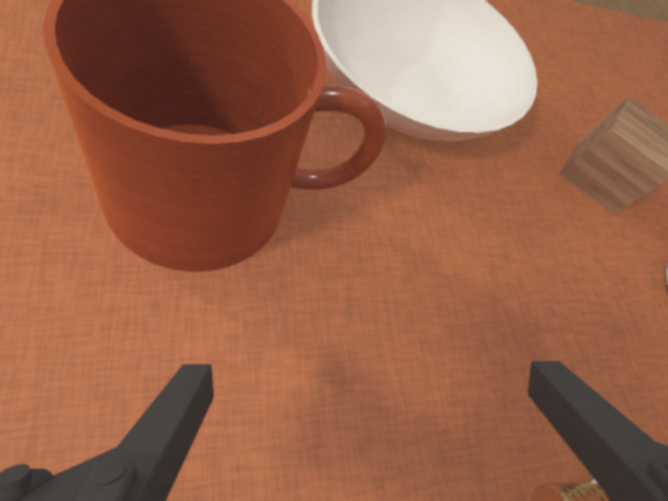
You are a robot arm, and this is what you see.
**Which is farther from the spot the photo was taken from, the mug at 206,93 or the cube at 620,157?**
The cube.

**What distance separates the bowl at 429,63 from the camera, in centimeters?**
Roughly 31.8 centimeters.

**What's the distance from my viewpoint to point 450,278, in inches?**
Roughly 9.5 inches.

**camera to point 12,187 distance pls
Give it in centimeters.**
Roughly 20.0 centimeters.

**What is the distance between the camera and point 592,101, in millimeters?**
Roughly 361 millimeters.

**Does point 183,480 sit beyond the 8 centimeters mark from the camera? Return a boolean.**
True

